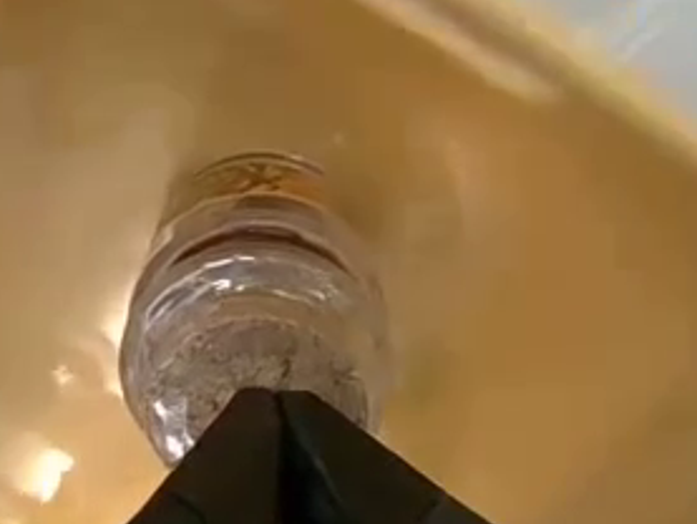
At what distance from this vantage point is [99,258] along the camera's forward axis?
0.551ft

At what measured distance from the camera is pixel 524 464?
190 millimetres

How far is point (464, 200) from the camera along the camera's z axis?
170 millimetres

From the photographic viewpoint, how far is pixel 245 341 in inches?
4.87

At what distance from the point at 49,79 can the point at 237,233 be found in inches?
2.09

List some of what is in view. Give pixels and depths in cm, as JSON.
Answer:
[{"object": "jar", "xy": [250, 306], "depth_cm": 12.6}]

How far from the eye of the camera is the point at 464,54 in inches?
6.26

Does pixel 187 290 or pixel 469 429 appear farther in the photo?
pixel 469 429

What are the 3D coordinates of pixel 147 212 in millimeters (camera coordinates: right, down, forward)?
(-42, -10, 165)

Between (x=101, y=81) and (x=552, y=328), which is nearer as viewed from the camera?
(x=101, y=81)

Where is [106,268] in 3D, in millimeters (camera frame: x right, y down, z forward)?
(-52, 1, 168)

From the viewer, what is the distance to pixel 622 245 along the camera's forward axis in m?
0.175

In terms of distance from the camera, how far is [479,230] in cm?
17.2

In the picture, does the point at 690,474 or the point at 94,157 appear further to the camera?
the point at 690,474

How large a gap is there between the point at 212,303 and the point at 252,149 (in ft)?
0.152

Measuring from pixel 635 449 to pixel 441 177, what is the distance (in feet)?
0.252

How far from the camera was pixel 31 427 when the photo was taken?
0.589 ft

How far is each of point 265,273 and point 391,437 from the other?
0.071 m
